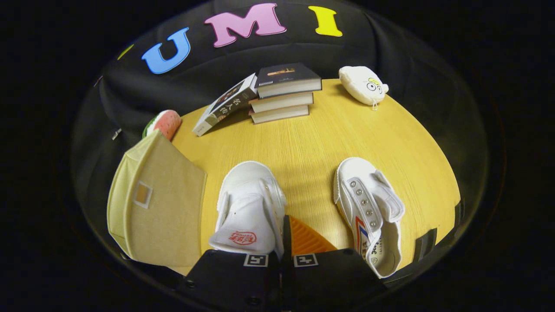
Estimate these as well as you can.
Locate the wooden table with one point.

(303, 147)

